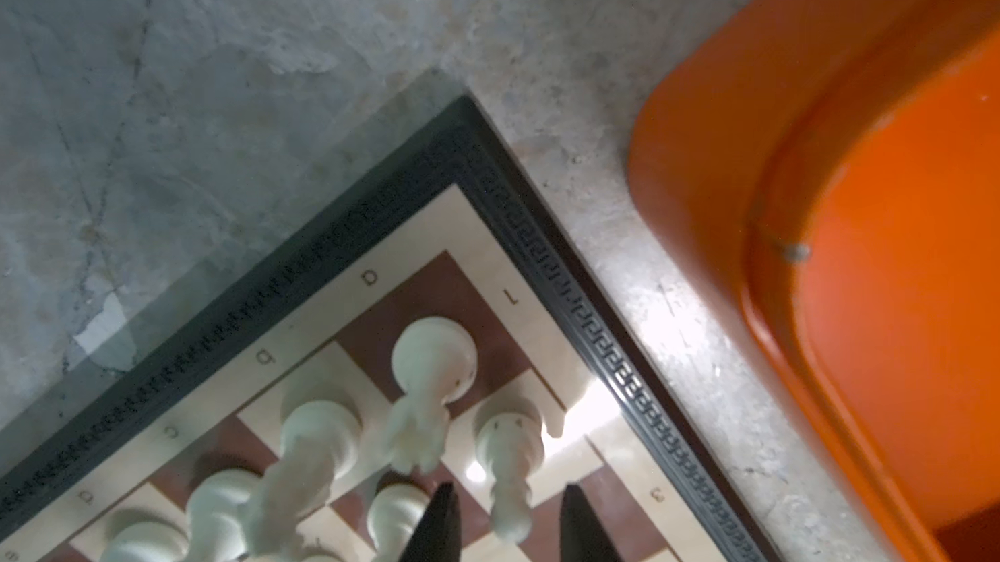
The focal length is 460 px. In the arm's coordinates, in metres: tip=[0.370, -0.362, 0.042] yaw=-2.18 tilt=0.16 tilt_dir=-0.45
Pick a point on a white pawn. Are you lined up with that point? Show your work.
White pawn: pixel (504, 444)
Spot straight below the gripper: (504, 508)
Error right in the image ≈ 0.000 m
Error up in the image ≈ 0.007 m
Image right, in the arm's axes = (cos(yaw), sin(yaw)) = (cos(-2.18), sin(-2.18)) = (-0.572, -0.820)
Image up, in the arm's axes = (-sin(yaw), cos(yaw)) = (0.820, -0.572)
Move = error right × image right + error up × image up = 0.000 × (-0.572, -0.820) + 0.007 × (0.820, -0.572) = (0.006, -0.004) m
Goal = tip + move = (0.370, -0.362) + (0.006, -0.004) = (0.376, -0.366) m
Length of the move = √(0.006² + (-0.004)²) = 0.007 m
Lined up (within 0.02 m)? 0.007 < 0.02, so yes
